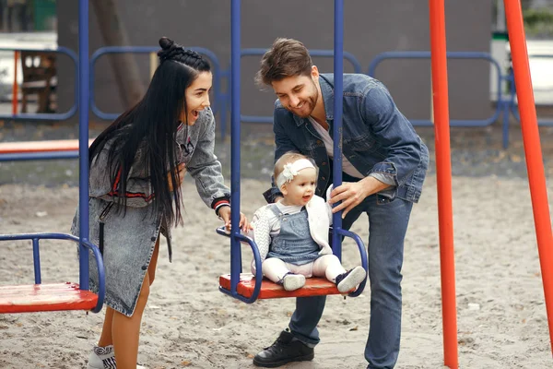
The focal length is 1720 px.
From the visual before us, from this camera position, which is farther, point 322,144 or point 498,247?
point 498,247

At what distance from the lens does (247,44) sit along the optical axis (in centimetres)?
2441

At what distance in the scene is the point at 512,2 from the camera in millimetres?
6707

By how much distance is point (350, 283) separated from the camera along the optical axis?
6.21 meters

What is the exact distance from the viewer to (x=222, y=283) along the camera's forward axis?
6539 millimetres

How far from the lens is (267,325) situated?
30.1 feet

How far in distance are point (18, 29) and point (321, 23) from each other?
71.3 ft

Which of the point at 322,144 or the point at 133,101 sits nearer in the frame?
the point at 322,144

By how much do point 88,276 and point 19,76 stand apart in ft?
100

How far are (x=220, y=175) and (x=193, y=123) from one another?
0.65 metres

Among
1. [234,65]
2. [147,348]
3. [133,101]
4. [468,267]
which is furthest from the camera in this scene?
[133,101]

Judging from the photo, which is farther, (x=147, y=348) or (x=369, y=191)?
(x=147, y=348)

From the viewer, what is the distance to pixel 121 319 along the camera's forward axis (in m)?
6.46

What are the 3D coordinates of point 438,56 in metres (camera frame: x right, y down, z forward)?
(0.67, -0.53, 7.16)

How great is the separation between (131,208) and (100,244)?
177 millimetres

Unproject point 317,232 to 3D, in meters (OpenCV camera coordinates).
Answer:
(0.16, 0.19, 6.59)

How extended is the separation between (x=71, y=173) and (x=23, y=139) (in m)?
3.70

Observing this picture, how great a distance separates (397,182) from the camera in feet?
21.7

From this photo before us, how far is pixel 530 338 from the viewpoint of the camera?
8687 millimetres

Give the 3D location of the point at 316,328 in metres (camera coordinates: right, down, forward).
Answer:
(0.19, 0.69, 8.23)

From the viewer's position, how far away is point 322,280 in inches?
255

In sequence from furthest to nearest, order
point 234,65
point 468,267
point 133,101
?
point 133,101
point 468,267
point 234,65

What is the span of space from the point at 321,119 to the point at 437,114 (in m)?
0.59
